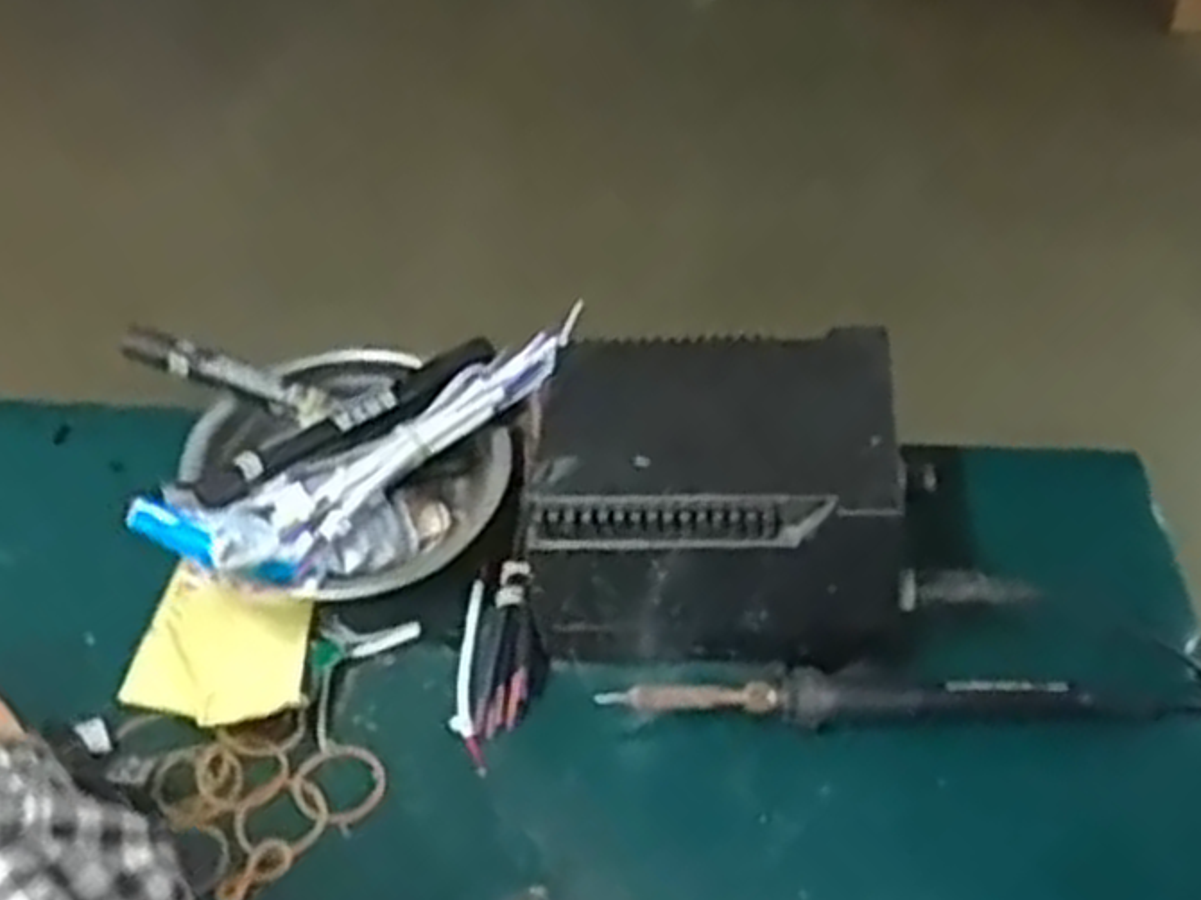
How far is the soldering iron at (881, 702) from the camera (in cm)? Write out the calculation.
Edges: (595, 698), (1159, 702)
Actual span across the view ≈ 22.1 cm
Span in pixels = √((1159 - 595)² + (702 - 698)²) = 564 px
Focal length ≈ 1320 px
Depth = focal length × actual span / span in pixels = 1320 × 22.1 / 564 = 51.7 cm
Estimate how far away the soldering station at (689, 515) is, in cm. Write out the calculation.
Edges: (521, 496), (904, 496)
Actual span across the view ≈ 15.6 cm
Span in pixels = 904 - 521 = 383 px
Depth = focal length × actual span / span in pixels = 1320 × 15.6 / 383 = 53.8 cm
